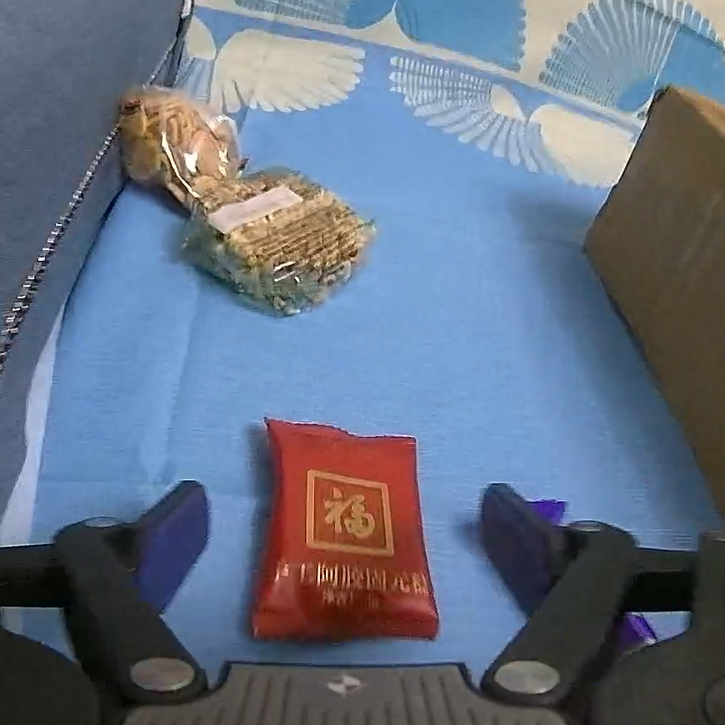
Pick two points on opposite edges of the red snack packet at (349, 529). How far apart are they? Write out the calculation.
True size ≈ 4.6 cm
Edge pixels: (269, 528), (422, 531)
Apparent size = √((422 - 269)² + (531 - 528)²) = 153 px
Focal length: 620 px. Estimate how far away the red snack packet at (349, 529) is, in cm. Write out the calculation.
Depth = focal length · true size / apparent size = 620 · 4.6 / 153 = 18.6 cm
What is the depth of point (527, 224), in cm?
40.2
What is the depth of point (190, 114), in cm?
31.7
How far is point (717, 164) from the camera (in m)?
0.269
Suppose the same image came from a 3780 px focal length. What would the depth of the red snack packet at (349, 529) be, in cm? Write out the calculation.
Depth = focal length · true size / apparent size = 3780 · 4.6 / 153 = 113.6 cm
